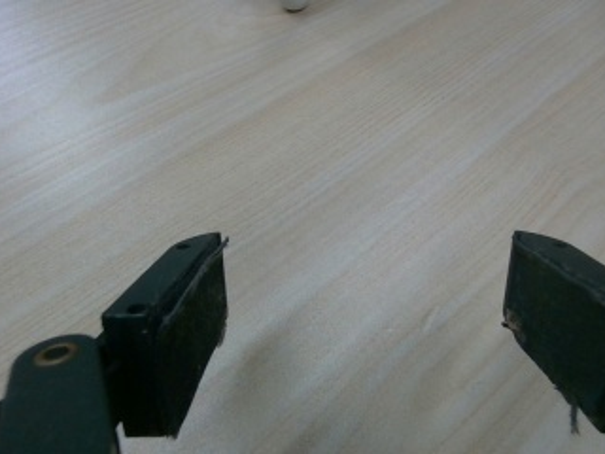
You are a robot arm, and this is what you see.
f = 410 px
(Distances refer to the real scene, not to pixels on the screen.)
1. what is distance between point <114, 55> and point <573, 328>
It's about 8.8 inches.
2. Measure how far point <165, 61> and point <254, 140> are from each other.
Straight line: 2.9 inches.
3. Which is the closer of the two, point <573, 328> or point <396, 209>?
Should be point <573, 328>.
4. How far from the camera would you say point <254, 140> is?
Close to 6.7 inches.
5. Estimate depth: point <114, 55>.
8.3 inches from the camera.
